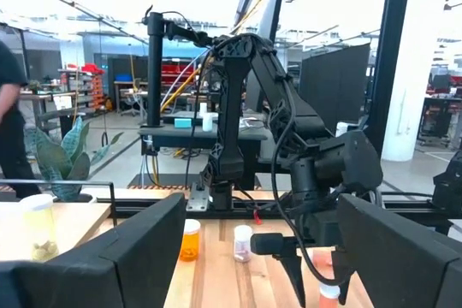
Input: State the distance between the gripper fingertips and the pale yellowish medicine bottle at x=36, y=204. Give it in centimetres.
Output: 26 centimetres.
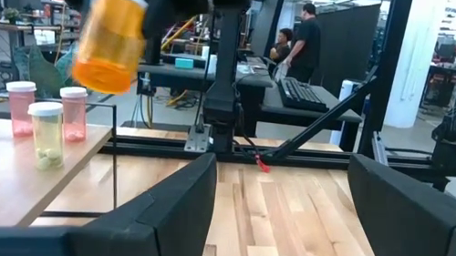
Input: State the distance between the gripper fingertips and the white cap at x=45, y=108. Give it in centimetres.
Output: 26 centimetres.
